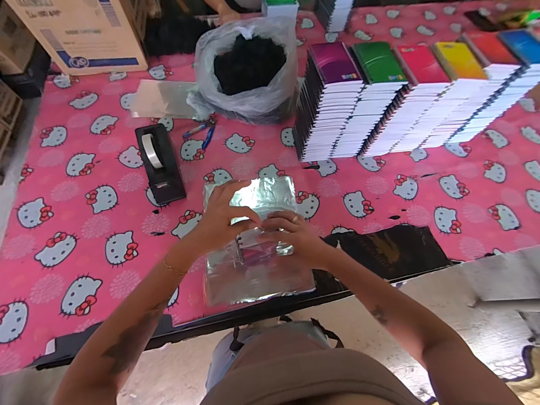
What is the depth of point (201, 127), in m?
0.712
